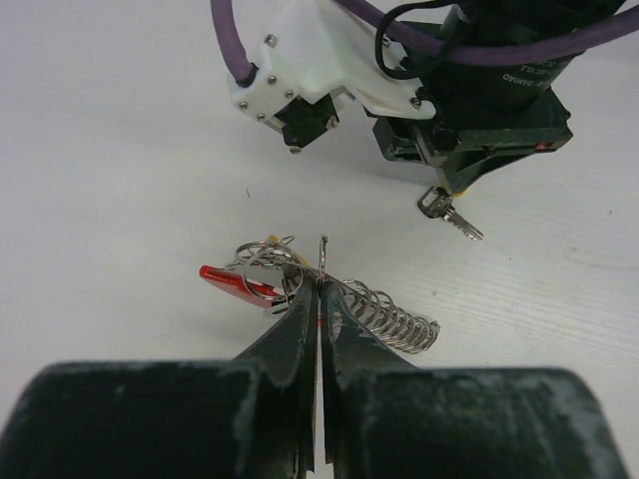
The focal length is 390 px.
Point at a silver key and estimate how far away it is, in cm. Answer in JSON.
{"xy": [435, 204], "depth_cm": 28.5}
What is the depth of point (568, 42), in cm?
13.8
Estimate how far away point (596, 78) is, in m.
0.311
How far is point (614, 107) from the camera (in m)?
0.302
